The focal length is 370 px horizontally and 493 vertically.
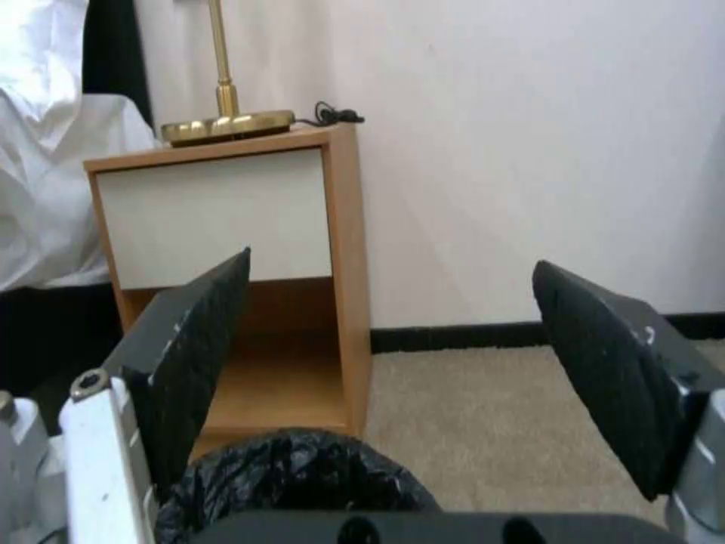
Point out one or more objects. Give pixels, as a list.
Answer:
- black bag (294, 477)

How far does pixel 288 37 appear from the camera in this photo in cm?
79.1

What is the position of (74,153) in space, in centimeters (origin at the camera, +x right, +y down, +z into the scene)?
(-50.4, -15.3, 64.0)

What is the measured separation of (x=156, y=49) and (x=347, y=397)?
28.56 inches

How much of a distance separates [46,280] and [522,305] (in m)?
0.938

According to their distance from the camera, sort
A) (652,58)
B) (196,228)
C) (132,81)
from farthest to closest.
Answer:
(132,81), (652,58), (196,228)

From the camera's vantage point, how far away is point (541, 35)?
735 mm

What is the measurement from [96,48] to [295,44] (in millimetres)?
436

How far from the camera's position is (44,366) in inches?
23.85

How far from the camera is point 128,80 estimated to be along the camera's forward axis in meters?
0.837

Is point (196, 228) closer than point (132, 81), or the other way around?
point (196, 228)

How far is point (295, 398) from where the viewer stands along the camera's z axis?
0.719 meters

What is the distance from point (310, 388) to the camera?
2.432ft

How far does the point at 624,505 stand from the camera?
0.556m

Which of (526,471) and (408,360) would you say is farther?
(408,360)

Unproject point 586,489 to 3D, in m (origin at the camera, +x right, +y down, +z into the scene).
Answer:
(0.356, 0.260, 0.580)

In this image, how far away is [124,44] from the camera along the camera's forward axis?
0.819 metres

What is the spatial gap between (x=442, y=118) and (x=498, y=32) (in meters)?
0.163
